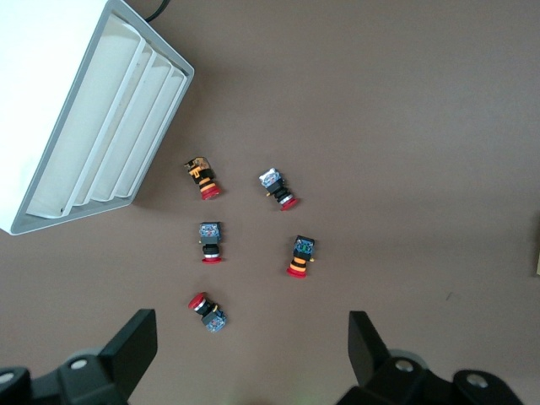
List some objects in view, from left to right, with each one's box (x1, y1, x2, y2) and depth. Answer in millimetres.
white plastic drawer cabinet: [0, 0, 194, 235]; 367 mm
small toy figure: [185, 157, 221, 200]; 603 mm
small toy figure: [188, 293, 227, 332]; 643 mm
small toy figure: [199, 222, 222, 264]; 617 mm
small toy figure: [259, 168, 298, 211]; 599 mm
small toy figure: [287, 235, 315, 278]; 611 mm

